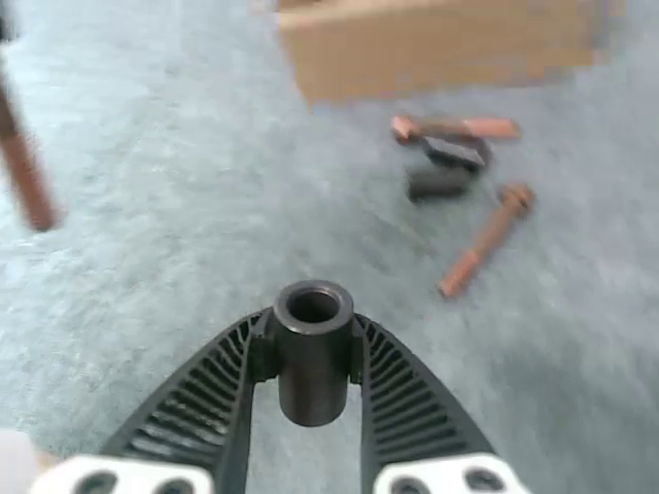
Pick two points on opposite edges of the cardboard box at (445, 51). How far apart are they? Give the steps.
True size ≈ 20.5 cm
Edge pixels: (286, 51), (596, 51)
Apparent size = 596 − 286 = 310 px
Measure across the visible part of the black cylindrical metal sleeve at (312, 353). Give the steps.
True size ≈ 1.8 cm
Edge pixels: (277, 355), (350, 351)
Apparent size = √((350 − 277)² + (355 − 351)²) = 73 px
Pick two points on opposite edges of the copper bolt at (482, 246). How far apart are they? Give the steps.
True size ≈ 7.7 cm
Edge pixels: (448, 296), (525, 184)
Apparent size = √((525 − 448)² + (296 − 184)²) = 136 px
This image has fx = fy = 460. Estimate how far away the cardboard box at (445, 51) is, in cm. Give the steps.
Distance = focal length × true size / apparent size = 460 × 20.5 / 310 = 30.4 cm
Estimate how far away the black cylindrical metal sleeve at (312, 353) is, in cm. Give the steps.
Distance = focal length × true size / apparent size = 460 × 1.8 / 73 = 11.3 cm
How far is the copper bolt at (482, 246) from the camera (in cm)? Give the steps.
Distance = focal length × true size / apparent size = 460 × 7.7 / 136 = 26.0 cm
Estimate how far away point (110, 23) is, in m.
0.46
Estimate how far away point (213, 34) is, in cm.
41.1
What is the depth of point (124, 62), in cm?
42.1
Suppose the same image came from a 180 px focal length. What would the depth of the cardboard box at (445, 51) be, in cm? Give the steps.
Distance = focal length × true size / apparent size = 180 × 20.5 / 310 = 11.9 cm
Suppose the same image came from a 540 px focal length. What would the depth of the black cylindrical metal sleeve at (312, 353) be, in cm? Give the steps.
Distance = focal length × true size / apparent size = 540 × 1.8 / 73 = 13.3 cm
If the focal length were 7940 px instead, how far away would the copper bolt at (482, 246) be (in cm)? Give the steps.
Distance = focal length × true size / apparent size = 7940 × 7.7 / 136 = 449.5 cm
